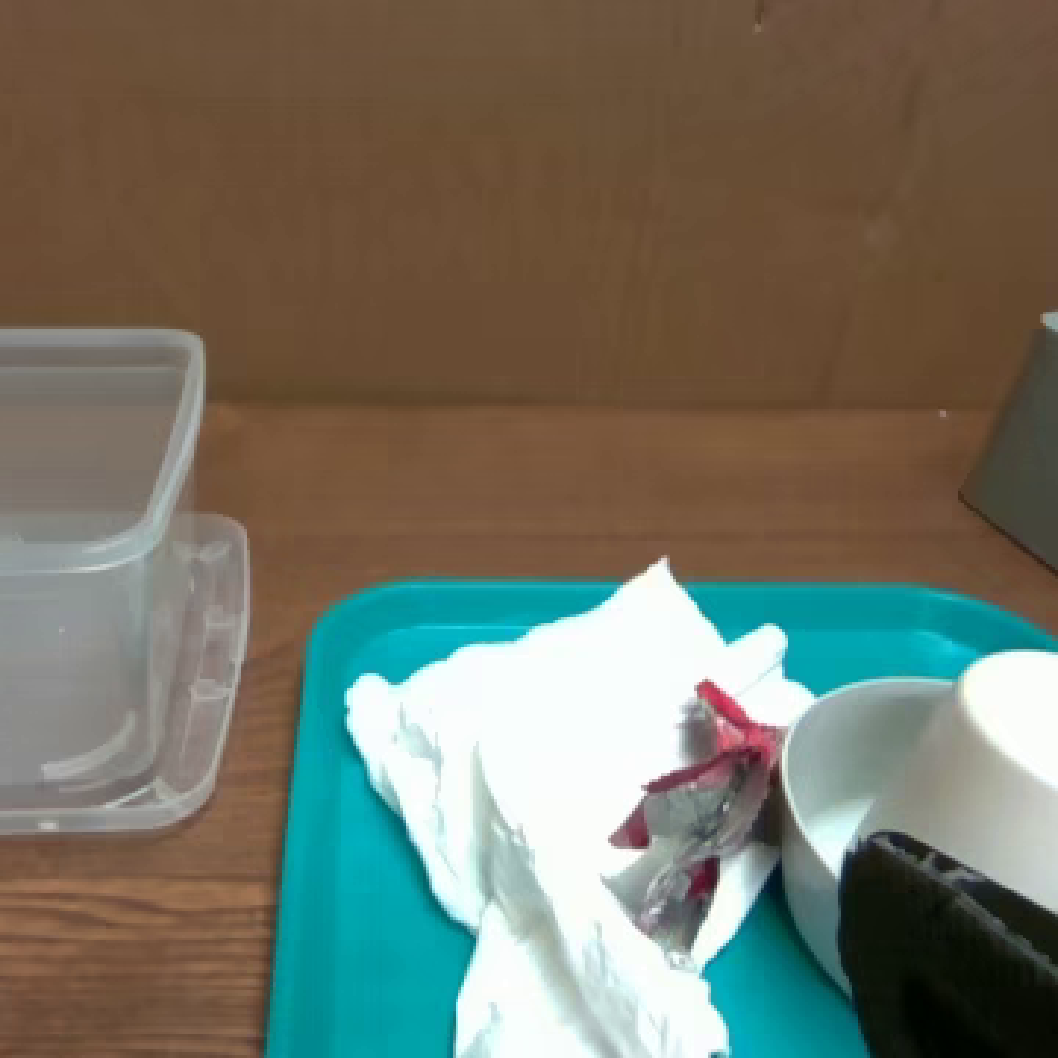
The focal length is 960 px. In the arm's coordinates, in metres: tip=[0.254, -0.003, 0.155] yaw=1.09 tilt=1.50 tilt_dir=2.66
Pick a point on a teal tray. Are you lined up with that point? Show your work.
Teal tray: pixel (371, 950)
Going straight down, the gripper lands: below the picture
Gap right in the picture ≈ 0.000 m
Gap up in the picture ≈ 0.107 m
Picture right, in the arm's axes = (cos(yaw), sin(yaw)) = (cos(1.09), sin(1.09)) = (0.462, 0.887)
Picture up, in the arm's axes = (-sin(yaw), cos(yaw)) = (-0.887, 0.462)
Move = gap right · picture right + gap up · picture up = 0.000 · (0.462, 0.887) + 0.107 · (-0.887, 0.462) = (-0.095, 0.049) m
Goal = tip + move = (0.254, -0.003) + (-0.095, 0.049) = (0.159, 0.046) m
Length of the move = √((-0.095)² + 0.049²) = 0.107 m
Lined up (within 0.02 m)? 0.107 ≥ 0.02, so no
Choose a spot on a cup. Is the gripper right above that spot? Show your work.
Cup: pixel (1056, 783)
Going straight down, the gripper lands: below the picture
Gap right in the picture ≈ 0.154 m
Gap up in the picture ≈ 0.093 m
Picture right, in the arm's axes = (cos(yaw), sin(yaw)) = (cos(1.09), sin(1.09)) = (0.462, 0.887)
Picture up, in the arm's axes = (-sin(yaw), cos(yaw)) = (-0.887, 0.462)
Move = gap right · picture right + gap up · picture up = 0.154 · (0.462, 0.887) + 0.093 · (-0.887, 0.462) = (-0.011, 0.180) m
Goal = tip + move = (0.254, -0.003) + (-0.011, 0.180) = (0.243, 0.177) m
Length of the move = √((-0.011)² + 0.180²) = 0.180 m
Lined up (within 0.02 m)? 0.180 ≥ 0.02, so no
